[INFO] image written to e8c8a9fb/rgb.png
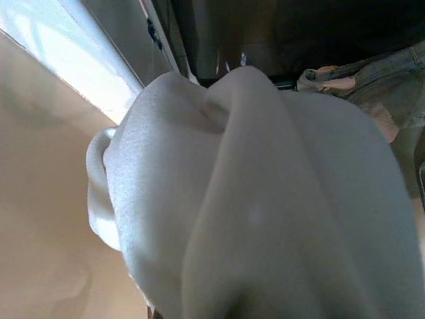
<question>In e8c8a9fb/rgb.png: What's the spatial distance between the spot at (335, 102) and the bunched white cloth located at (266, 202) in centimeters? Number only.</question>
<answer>4.2</answer>
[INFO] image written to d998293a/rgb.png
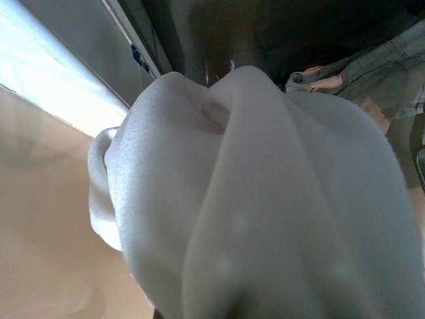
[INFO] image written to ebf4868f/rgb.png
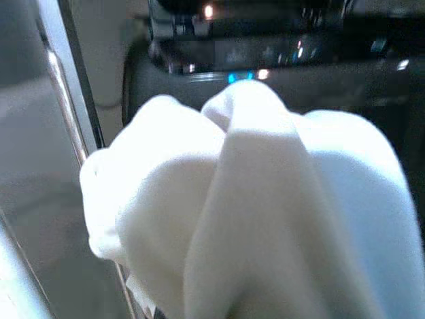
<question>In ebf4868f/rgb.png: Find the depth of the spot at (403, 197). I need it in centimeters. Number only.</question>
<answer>6.9</answer>
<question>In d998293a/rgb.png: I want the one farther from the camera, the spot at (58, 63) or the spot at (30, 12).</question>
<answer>spot at (58, 63)</answer>
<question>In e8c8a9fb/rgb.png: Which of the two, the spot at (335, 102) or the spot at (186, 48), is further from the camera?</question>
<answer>spot at (186, 48)</answer>
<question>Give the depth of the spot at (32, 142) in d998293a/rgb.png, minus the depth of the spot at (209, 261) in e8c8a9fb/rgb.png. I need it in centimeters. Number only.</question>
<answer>21.9</answer>
